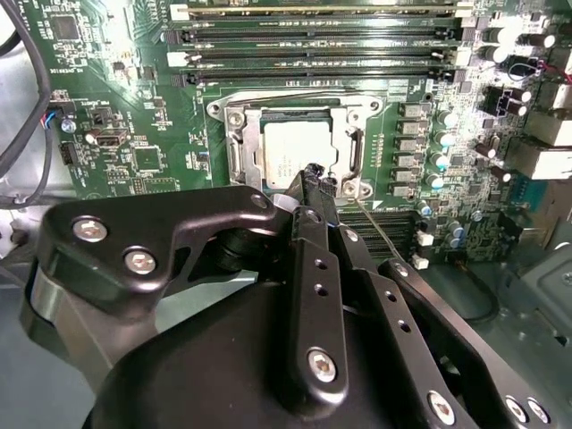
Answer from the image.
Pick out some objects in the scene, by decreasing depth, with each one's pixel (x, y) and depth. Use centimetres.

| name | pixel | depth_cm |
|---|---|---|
| cylindrical capacitor | [454, 242] | 24.7 |
| cylindrical capacitor | [455, 228] | 24.4 |
| cylindrical capacitor | [425, 211] | 23.4 |
| cylindrical capacitor | [434, 180] | 22.4 |
| cylindrical capacitor | [504, 176] | 22.1 |
| cylindrical capacitor | [481, 148] | 21.8 |
| cylindrical capacitor | [438, 159] | 21.7 |
| black cable | [494, 308] | 21.5 |
| cylindrical capacitor | [444, 138] | 21.1 |
| cylindrical capacitor | [449, 119] | 20.6 |
| green motherboard | [410, 105] | 20.2 |
| cylindrical capacitor | [517, 109] | 20.1 |
| cylindrical capacitor | [90, 136] | 19.9 |
| cylindrical capacitor | [520, 95] | 19.8 |
| cylindrical capacitor | [497, 54] | 19.0 |
| cylindrical capacitor | [539, 40] | 18.9 |
| cylindrical capacitor | [502, 36] | 18.7 |
| black cable | [34, 197] | 17.7 |

